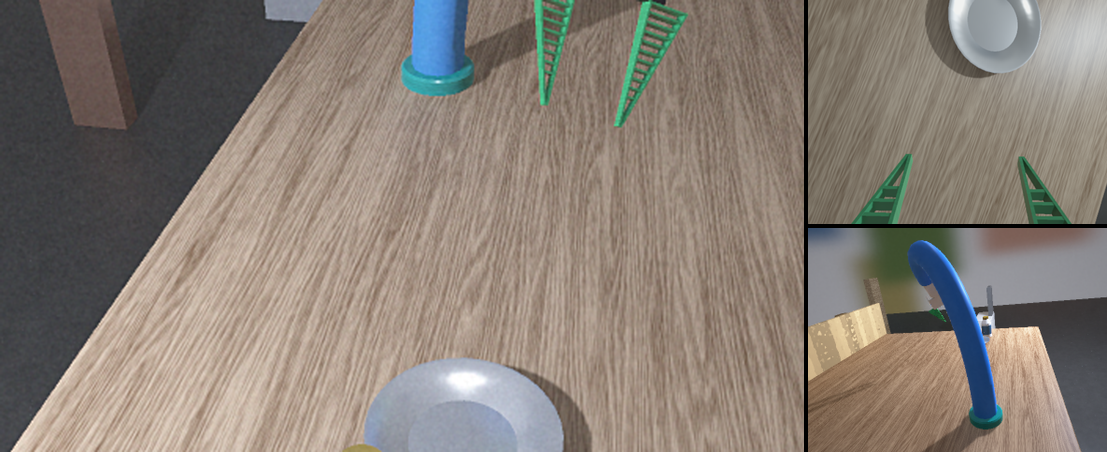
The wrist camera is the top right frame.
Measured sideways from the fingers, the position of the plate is 4 centimeters right.
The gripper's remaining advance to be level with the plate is 25 centimeters.
